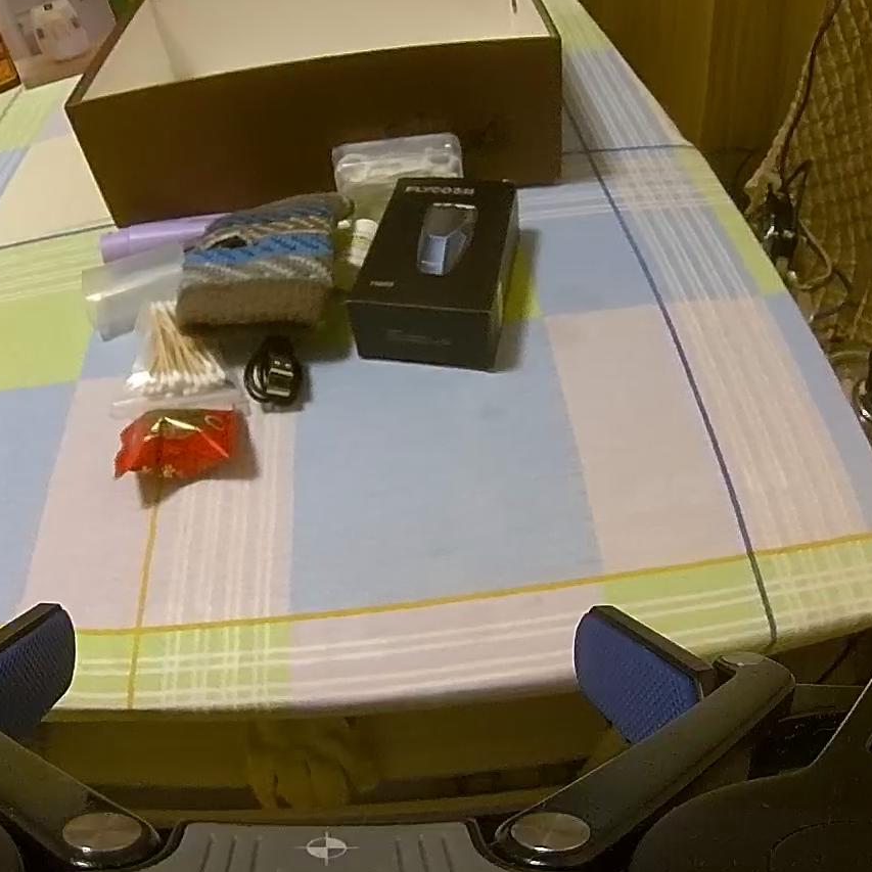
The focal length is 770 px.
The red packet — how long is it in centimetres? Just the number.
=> 6.7
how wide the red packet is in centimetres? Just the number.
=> 3.7
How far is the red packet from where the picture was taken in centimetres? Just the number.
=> 40.2
